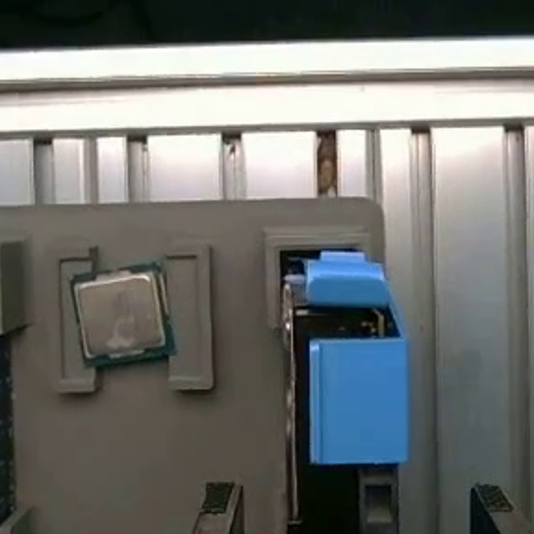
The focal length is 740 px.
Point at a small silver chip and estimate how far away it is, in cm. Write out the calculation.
Pixel: (119, 303)
Edge pixels: (115, 271), (129, 359)
Apparent span = √((129 − 115)² + (359 − 271)²) = 89 px
Actual span ≈ 3.5 cm
Depth = focal length × actual span ÷ apparent span = 740 × 3.5 ÷ 89 = 29.1 cm
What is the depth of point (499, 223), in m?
0.313
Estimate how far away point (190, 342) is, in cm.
29.4
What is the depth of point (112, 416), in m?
0.303
